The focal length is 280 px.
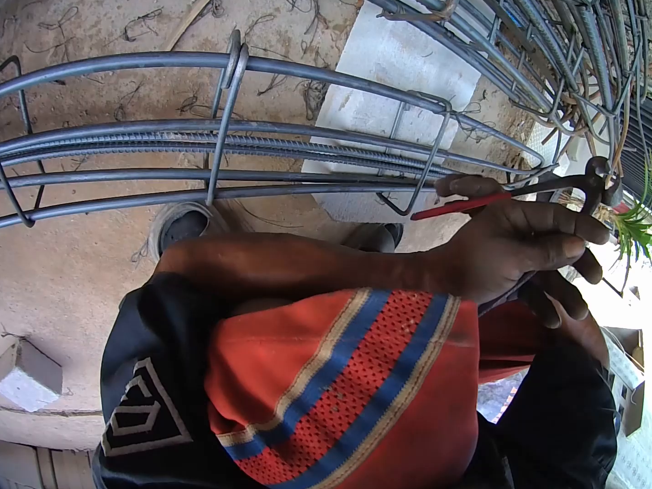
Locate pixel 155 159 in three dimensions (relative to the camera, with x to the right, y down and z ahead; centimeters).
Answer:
(-20.8, -10.0, 28.3)

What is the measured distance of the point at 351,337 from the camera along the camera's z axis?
9.2 cm

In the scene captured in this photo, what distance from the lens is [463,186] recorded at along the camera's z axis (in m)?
0.21

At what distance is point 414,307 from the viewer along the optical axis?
95 millimetres

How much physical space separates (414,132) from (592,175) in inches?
9.95

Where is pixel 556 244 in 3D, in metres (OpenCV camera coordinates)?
(0.134, 0.001, 0.124)

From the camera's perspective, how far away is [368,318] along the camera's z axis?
9.5 centimetres

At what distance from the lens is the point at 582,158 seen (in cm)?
81.4

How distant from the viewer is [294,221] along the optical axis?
17.37 inches

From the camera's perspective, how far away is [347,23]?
27.6cm

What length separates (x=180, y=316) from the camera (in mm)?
151

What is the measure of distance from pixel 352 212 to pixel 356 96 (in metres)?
0.15

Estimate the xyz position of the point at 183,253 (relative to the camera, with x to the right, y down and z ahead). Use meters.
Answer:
(-0.113, 0.008, 0.203)

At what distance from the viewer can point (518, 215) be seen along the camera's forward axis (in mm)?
147

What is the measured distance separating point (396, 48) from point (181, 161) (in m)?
0.28
